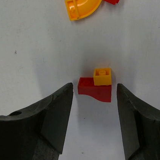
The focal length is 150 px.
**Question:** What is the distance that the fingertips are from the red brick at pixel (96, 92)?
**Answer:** 1.0 centimetres

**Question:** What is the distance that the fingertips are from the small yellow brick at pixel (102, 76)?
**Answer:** 2.1 centimetres

